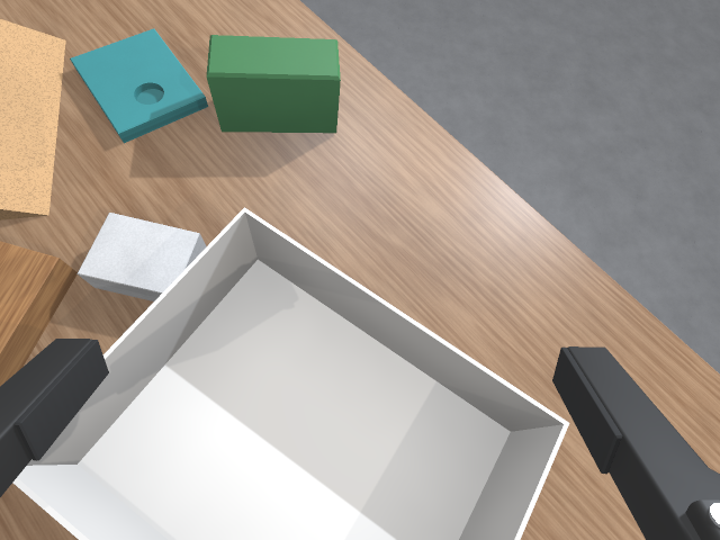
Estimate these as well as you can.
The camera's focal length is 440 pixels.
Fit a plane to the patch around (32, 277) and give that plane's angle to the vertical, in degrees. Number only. 90
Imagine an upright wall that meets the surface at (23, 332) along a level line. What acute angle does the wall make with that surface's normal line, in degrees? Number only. 90
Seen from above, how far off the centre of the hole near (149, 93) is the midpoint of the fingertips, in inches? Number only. 7.6
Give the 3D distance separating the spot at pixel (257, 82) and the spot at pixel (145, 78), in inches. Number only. 3.1
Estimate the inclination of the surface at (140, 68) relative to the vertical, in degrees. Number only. 90
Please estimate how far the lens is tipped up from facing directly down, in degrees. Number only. 24
